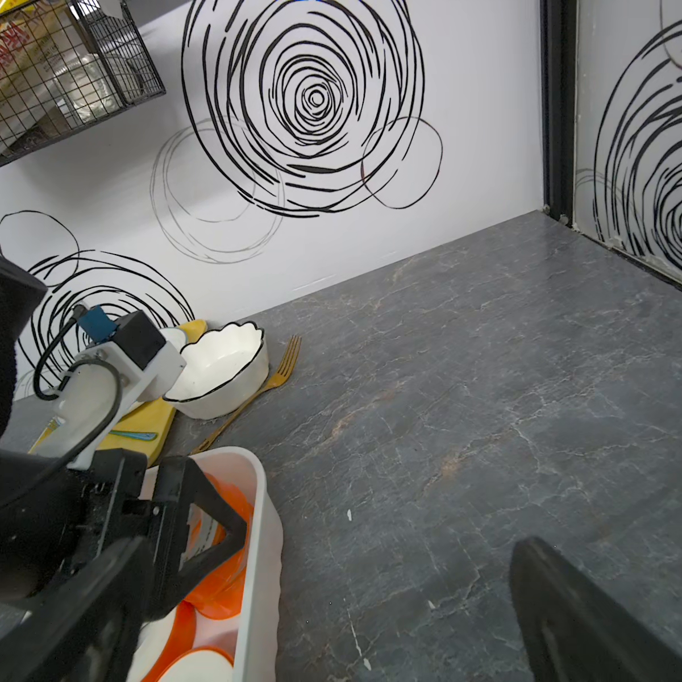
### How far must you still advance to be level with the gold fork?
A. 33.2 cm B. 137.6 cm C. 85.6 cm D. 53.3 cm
A

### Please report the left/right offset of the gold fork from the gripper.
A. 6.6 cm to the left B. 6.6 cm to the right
A

